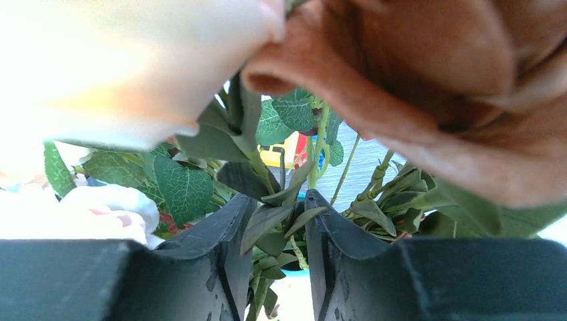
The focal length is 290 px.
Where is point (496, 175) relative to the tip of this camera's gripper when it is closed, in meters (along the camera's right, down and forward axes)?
(0.035, -0.015, -0.106)

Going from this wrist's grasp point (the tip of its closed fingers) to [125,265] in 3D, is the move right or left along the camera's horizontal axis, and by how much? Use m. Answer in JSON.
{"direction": "left", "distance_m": 0.016}

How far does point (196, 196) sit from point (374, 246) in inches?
3.82

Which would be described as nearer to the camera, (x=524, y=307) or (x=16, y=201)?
(x=524, y=307)

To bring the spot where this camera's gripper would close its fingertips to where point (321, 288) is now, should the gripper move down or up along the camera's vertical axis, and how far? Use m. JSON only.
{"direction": "down", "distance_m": 0.023}

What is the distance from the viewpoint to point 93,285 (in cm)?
3.1

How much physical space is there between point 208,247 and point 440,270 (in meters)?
0.06

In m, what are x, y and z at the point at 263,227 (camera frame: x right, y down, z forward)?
(-0.009, 0.026, 0.114)

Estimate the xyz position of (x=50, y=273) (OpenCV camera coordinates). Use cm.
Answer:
(-2.6, 1.2, 3.2)

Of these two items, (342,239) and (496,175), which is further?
(342,239)

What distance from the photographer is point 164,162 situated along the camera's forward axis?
14.2 centimetres

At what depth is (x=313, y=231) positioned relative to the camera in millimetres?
111

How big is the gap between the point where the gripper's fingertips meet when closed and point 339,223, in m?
0.06

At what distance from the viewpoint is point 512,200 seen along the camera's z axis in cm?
4.4

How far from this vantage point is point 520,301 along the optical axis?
0.03 meters

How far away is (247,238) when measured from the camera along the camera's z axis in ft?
0.37

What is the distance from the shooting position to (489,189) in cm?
4.5

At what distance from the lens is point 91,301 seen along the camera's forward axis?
3.1 cm

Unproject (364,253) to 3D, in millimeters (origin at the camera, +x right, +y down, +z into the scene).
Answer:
(19, 22, 70)

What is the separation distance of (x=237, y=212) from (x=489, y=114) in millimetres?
83

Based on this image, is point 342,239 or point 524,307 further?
point 342,239

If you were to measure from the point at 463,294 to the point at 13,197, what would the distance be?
11.1cm

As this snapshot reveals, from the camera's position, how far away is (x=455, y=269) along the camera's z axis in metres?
0.03

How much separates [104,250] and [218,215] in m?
0.07
